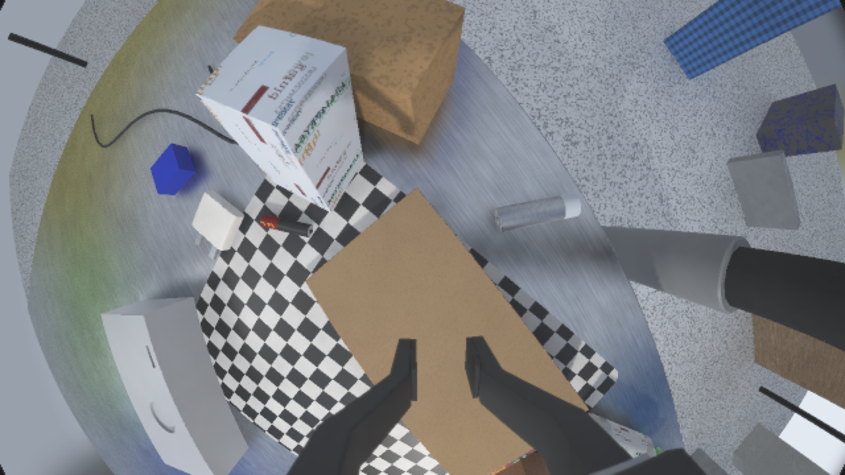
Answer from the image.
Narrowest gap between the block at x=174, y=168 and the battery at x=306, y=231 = 0.100 m
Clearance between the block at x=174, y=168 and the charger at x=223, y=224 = 0.035 m
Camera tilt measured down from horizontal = 86 degrees
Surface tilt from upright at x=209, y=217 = 90 degrees
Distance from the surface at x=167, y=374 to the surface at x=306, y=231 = 0.188 m
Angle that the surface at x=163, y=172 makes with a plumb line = 90 degrees
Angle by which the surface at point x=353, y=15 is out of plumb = 90 degrees
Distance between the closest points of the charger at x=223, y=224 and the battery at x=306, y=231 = 0.023 m
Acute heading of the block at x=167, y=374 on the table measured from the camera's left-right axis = 82 degrees
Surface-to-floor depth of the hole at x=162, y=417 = 0.004 m
